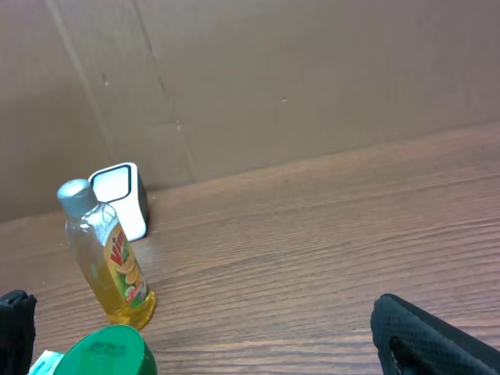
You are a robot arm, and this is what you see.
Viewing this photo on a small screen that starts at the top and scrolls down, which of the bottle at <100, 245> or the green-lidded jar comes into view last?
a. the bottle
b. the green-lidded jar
b

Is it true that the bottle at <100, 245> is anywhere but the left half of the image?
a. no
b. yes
a

